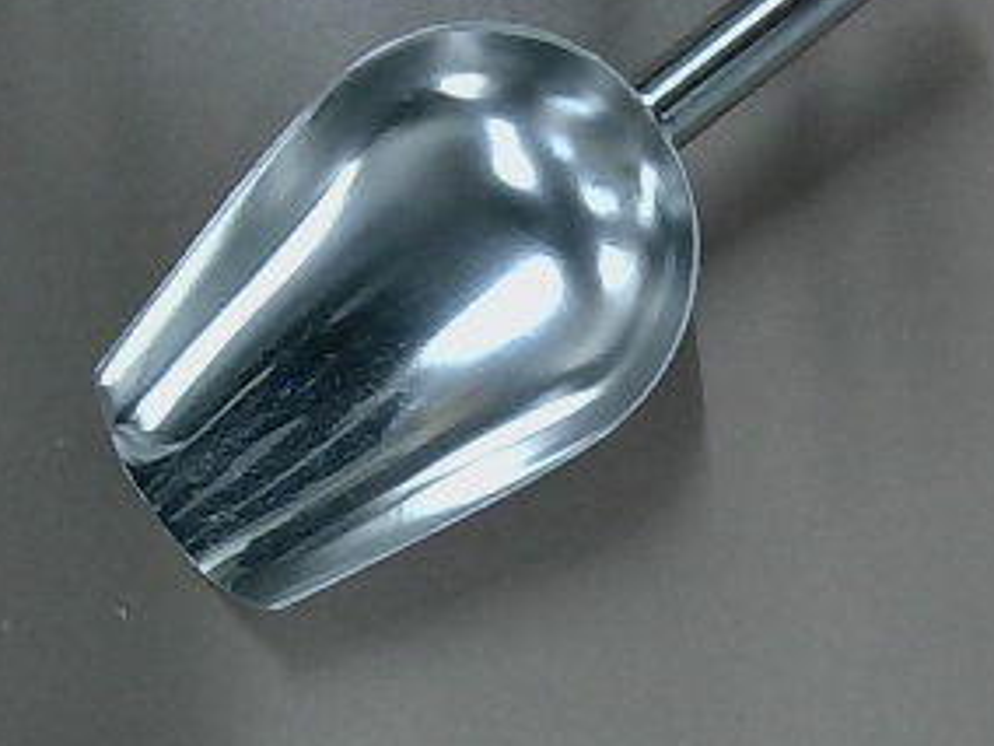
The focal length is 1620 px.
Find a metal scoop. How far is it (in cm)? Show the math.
Location: (442, 288)
Edges: (435, 30), (695, 290)
Span in the image = √((695 - 435)² + (290 - 30)²) = 368 px
True span ≈ 7.9 cm
Depth = focal length · true span / span in the image = 1620 · 7.9 / 368 = 34.8 cm
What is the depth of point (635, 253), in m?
0.35
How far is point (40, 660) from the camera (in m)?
0.38
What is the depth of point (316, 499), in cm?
36.7
